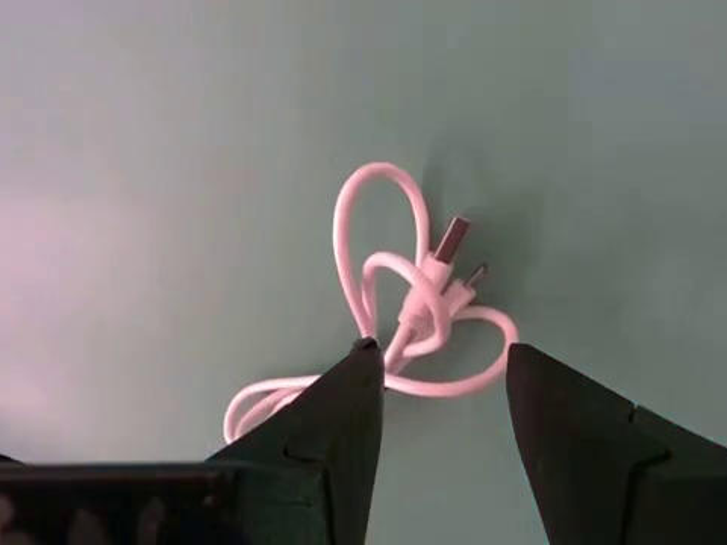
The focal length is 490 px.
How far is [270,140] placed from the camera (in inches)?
5.48

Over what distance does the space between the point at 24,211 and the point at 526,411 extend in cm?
18.4

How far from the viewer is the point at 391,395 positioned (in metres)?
0.157

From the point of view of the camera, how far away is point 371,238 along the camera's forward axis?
0.457ft

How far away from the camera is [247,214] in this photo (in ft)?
0.496

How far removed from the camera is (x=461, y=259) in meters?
0.132

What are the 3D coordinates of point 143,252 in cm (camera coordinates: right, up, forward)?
(-7.4, 0.7, 17.1)

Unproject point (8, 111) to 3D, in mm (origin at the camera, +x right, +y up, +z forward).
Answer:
(-115, 53, 169)

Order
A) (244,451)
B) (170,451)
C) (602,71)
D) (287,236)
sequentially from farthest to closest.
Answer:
(170,451) → (287,236) → (602,71) → (244,451)

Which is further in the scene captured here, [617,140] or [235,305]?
[235,305]

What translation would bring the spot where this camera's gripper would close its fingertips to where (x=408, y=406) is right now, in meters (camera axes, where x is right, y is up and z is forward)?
(-0.004, -0.023, 0.048)

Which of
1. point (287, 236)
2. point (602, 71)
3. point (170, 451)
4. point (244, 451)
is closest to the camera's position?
point (244, 451)

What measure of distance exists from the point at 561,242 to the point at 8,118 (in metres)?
0.179

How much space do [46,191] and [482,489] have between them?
17.9 centimetres

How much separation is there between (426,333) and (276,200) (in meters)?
0.058

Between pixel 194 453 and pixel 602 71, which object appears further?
pixel 194 453

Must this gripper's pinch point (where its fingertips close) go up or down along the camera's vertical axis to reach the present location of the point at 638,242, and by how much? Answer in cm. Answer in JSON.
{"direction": "up", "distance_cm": 2.7}

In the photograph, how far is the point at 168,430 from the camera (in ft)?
0.666

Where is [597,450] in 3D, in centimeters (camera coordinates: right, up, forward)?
(3.2, -2.4, 6.4)

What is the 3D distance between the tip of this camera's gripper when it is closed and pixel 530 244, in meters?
0.040

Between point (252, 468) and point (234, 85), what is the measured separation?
0.403ft

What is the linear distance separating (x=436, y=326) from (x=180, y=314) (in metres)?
0.097

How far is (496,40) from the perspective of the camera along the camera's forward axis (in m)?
0.110

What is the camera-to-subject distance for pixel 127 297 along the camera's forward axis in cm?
18.2

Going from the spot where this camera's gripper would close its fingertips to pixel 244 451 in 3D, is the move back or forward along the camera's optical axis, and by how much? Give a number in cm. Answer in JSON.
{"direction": "back", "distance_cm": 4.7}

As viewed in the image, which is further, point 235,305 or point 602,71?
point 235,305

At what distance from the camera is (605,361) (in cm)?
12.8
